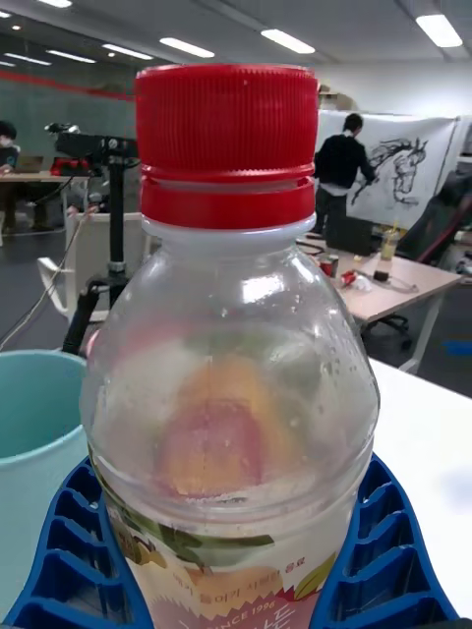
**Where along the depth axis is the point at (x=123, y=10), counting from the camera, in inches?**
201.3 inches

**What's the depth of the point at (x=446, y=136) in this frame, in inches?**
200.9 inches

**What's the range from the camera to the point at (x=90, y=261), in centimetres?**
187.9 centimetres

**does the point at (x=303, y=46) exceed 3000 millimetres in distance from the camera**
yep

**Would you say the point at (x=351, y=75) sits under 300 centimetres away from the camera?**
nope

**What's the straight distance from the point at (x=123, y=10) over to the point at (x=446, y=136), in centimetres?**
464.0 centimetres

